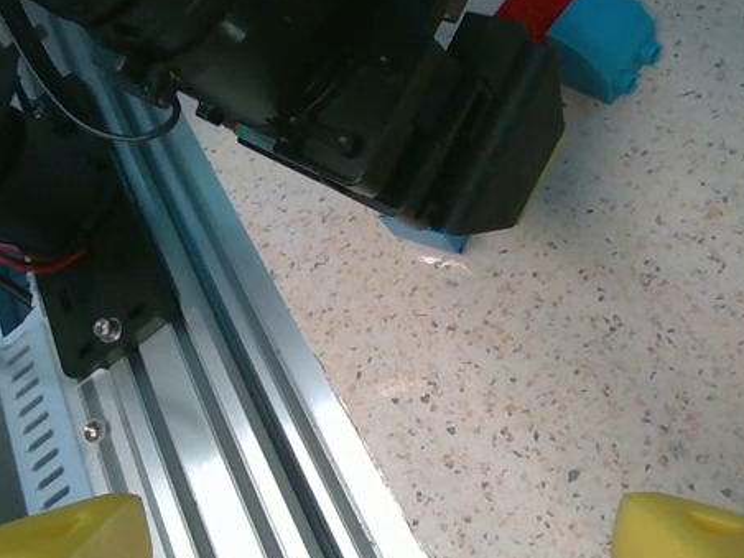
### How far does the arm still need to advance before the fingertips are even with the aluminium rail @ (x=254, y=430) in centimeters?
15.9

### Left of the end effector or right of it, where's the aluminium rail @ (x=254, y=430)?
left

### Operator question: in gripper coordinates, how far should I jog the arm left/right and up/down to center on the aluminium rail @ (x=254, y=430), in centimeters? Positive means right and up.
(-5.3, -11.1)

